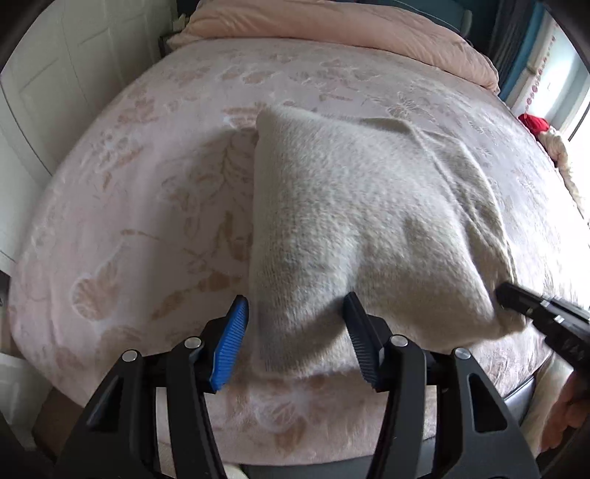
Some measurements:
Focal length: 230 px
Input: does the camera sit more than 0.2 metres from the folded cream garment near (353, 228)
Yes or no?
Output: no
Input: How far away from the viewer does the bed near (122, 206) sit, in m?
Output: 0.192 metres
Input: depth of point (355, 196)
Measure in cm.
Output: 13.5 centimetres
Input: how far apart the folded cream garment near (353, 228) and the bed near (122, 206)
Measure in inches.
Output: 9.1 inches
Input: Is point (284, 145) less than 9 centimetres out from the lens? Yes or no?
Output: no
